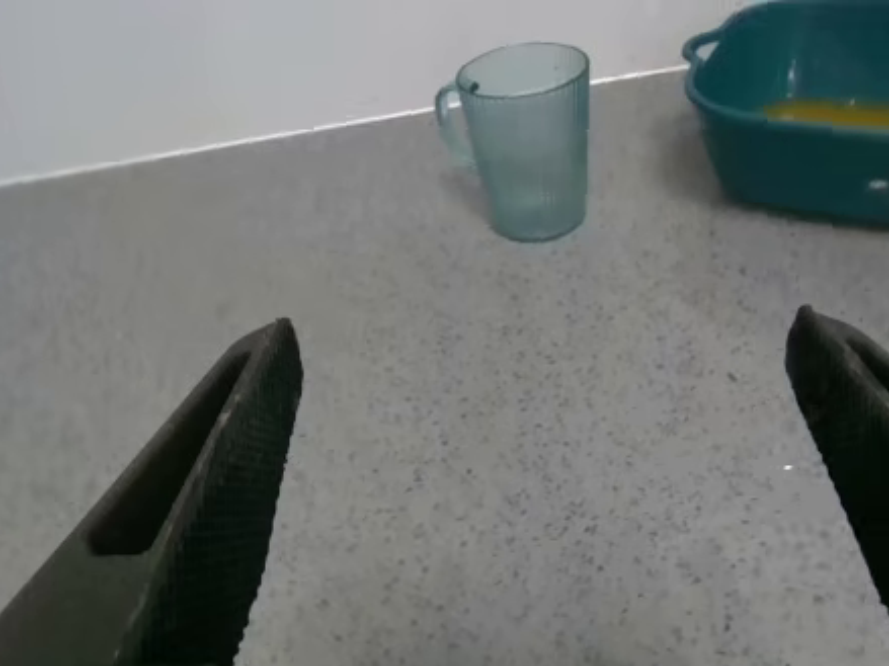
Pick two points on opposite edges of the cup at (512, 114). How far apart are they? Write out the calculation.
Actual size ~ 12.8 cm
Edge pixels: (512, 45), (512, 239)
Size in pixels = 239 - 45 = 194 px
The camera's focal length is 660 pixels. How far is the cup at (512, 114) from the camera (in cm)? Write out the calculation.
Depth = focal length * actual size / size in pixels = 660 * 12.8 / 194 = 43.5 cm
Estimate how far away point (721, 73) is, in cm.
46.5
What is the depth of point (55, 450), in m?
0.379
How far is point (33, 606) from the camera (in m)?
0.068
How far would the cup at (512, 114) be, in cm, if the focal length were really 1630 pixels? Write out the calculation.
Depth = focal length * actual size / size in pixels = 1630 * 12.8 / 194 = 107.5 cm
